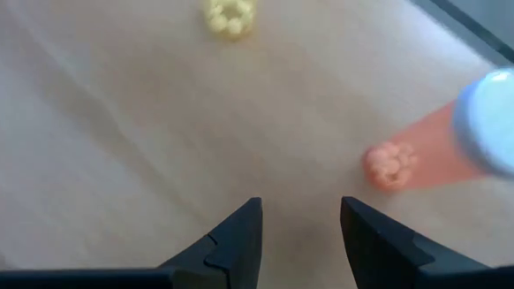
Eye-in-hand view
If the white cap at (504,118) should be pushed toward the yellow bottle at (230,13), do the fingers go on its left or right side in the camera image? right
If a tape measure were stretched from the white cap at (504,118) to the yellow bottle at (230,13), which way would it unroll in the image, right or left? left
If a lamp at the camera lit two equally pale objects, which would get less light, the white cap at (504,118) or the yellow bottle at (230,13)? the yellow bottle
